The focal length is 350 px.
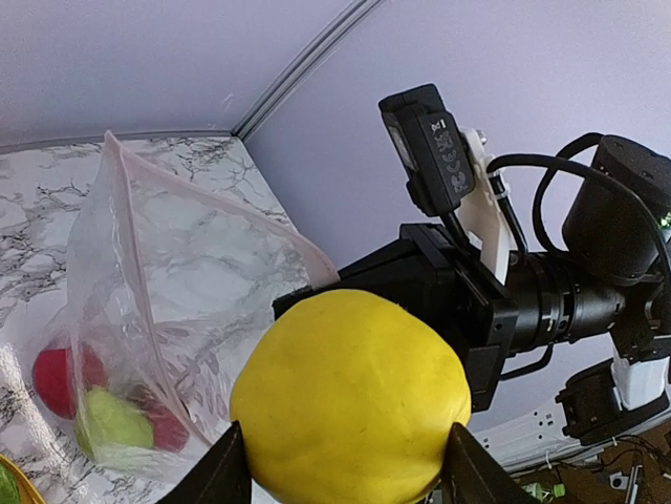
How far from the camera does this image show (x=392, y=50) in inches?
23.28

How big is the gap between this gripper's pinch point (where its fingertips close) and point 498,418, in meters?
0.75

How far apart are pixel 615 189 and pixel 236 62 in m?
0.63

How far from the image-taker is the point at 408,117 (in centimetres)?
12.8

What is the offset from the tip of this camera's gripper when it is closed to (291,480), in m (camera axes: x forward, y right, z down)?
(-0.013, -0.014, 0.005)

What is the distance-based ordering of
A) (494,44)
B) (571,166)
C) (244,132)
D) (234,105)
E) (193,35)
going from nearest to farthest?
1. (571,166)
2. (193,35)
3. (494,44)
4. (234,105)
5. (244,132)

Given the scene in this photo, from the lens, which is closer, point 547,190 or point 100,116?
point 100,116

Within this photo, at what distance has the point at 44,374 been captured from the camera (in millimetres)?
237

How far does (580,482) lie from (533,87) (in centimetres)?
85.7

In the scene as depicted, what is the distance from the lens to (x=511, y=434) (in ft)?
1.36

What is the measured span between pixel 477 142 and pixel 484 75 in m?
0.52

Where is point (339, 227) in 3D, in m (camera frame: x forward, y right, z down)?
(0.736, -0.006, -0.066)

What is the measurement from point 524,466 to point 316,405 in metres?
0.85

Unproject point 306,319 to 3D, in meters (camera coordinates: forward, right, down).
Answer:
(0.098, -0.010, 0.017)

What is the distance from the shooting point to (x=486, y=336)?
135 mm

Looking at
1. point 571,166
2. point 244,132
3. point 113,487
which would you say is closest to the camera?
point 571,166

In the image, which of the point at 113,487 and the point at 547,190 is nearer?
the point at 113,487

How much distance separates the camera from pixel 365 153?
0.67 metres

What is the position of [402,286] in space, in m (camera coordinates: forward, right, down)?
(0.156, 0.027, 0.012)

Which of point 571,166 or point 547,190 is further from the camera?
point 547,190

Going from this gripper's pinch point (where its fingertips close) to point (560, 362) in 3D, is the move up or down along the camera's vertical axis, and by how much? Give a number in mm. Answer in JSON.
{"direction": "down", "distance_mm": 155}

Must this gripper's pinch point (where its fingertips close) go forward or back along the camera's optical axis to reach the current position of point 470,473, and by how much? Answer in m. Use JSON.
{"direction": "back", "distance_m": 0.022}

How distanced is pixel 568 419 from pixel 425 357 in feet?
1.38

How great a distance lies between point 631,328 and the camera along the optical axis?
0.560 ft

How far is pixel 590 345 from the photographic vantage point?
56.4 centimetres

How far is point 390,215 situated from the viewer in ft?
2.23

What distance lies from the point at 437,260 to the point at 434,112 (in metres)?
0.07
